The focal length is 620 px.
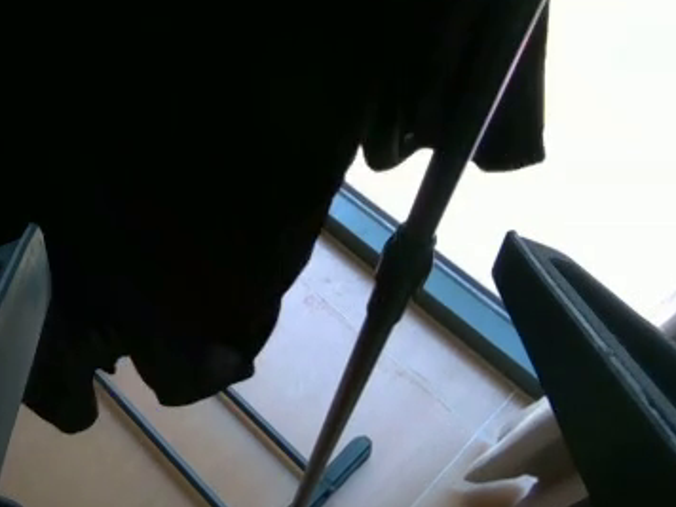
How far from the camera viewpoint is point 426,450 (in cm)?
115.7

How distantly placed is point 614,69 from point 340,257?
60.4 centimetres

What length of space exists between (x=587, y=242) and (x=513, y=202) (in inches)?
6.15

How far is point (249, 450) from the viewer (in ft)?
3.571

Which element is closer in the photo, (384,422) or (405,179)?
(384,422)

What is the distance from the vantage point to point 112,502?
3.249ft

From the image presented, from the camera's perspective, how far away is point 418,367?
1250 millimetres

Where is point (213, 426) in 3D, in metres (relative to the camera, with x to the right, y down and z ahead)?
(-0.231, 0.323, 1.100)

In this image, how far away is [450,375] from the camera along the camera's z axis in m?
1.253

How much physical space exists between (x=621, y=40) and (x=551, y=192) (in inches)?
12.25

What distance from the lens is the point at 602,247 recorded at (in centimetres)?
123.1

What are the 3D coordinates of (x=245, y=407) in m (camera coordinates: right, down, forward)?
(-0.173, 0.290, 1.123)

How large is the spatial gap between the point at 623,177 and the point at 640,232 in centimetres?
10.9

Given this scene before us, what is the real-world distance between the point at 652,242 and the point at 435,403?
1.538 ft

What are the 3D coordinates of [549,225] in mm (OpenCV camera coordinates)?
(404, -52, 1285)

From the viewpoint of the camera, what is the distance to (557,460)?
0.981 meters

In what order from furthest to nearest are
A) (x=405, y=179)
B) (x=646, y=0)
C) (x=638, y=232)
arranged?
(x=405, y=179) → (x=638, y=232) → (x=646, y=0)

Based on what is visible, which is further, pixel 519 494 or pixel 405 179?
pixel 405 179

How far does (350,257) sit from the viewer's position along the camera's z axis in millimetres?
1367

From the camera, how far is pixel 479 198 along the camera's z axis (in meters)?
1.363

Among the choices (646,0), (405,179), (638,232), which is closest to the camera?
(646,0)

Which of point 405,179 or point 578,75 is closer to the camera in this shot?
point 578,75

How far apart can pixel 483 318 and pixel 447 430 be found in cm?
24.7
